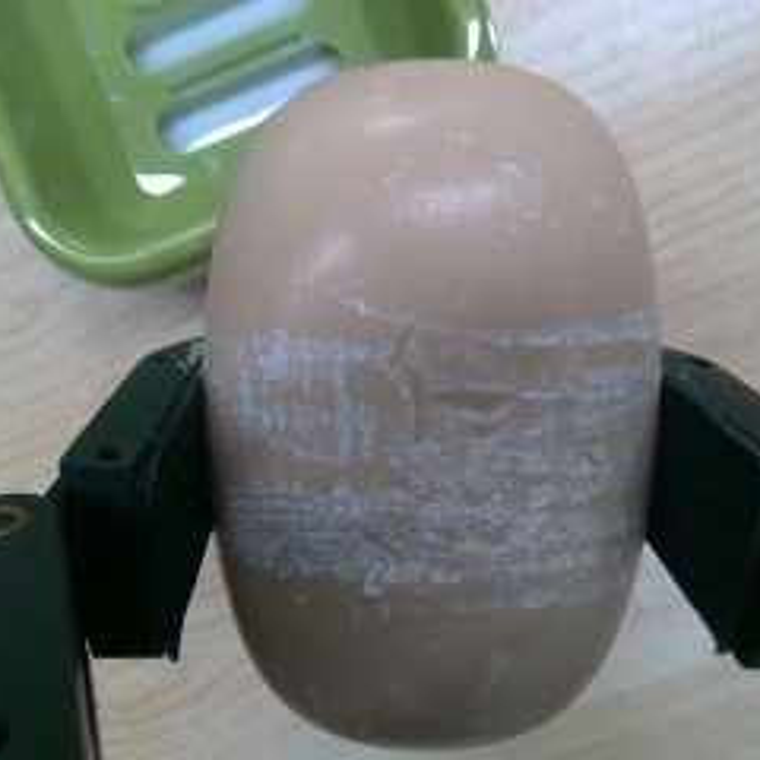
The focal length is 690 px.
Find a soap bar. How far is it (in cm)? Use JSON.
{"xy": [432, 321], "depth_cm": 6.5}
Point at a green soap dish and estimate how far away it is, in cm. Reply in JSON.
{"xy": [121, 90], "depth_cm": 14.8}
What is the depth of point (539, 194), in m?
0.065
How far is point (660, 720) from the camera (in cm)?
16.9
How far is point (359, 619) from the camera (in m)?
0.074
